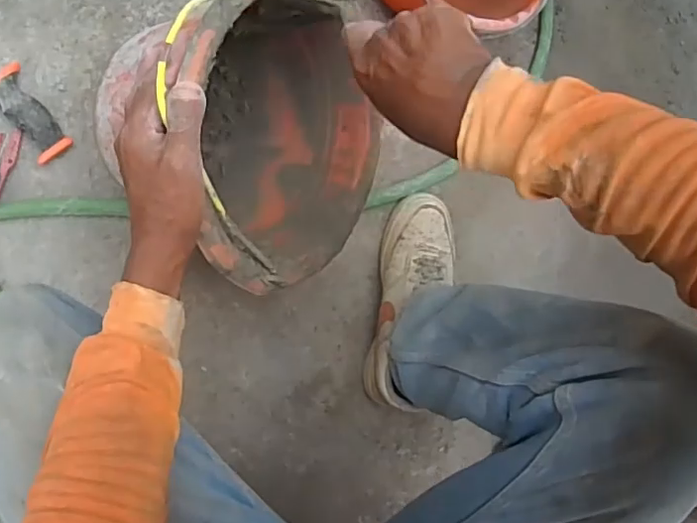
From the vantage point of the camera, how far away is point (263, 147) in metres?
0.686

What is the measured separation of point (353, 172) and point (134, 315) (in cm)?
33.4

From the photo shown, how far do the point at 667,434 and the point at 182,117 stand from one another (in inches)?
14.92

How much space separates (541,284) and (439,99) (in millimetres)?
575

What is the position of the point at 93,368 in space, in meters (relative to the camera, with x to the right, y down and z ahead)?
(-0.167, 0.073, 0.376)

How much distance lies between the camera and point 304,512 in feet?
2.626

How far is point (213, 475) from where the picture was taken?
46.8 cm

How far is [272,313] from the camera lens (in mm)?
748

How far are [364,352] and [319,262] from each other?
237 mm

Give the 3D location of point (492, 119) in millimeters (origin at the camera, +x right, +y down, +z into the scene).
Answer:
(86, -82, 346)

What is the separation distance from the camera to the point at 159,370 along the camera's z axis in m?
0.387

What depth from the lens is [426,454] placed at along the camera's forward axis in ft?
2.832

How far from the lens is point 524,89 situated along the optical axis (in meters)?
0.343

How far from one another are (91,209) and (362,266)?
0.344 m

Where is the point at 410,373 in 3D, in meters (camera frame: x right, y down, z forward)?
(0.072, 0.126, 0.686)

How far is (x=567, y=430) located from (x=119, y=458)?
305 mm

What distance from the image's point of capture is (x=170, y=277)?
415 millimetres

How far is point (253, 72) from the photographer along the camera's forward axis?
67.3 cm
